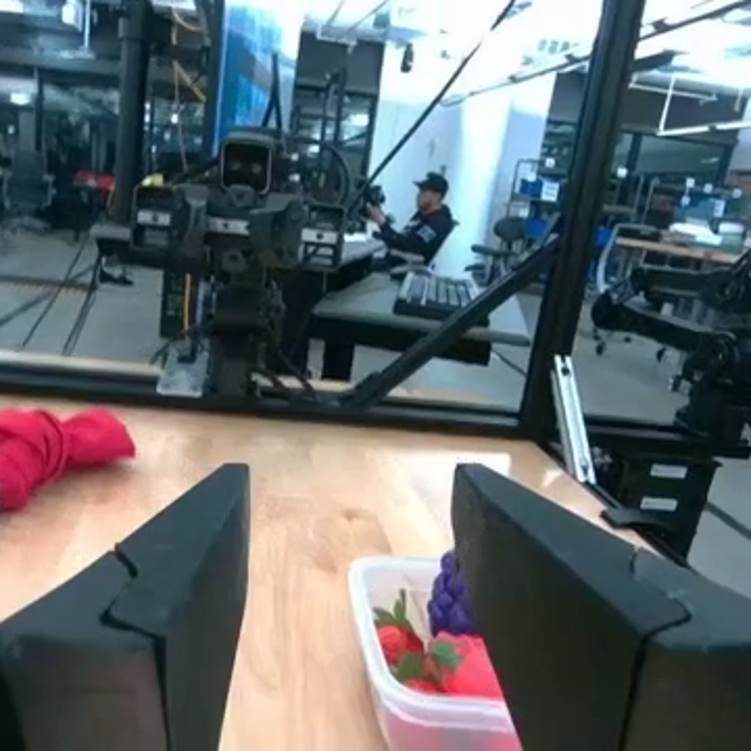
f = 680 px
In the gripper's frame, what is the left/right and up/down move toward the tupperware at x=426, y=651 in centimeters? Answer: 5.6 to the right; 19.3 down
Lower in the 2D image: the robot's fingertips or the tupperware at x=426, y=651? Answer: the tupperware at x=426, y=651
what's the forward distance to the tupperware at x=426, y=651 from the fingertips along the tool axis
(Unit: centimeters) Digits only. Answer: 18.1
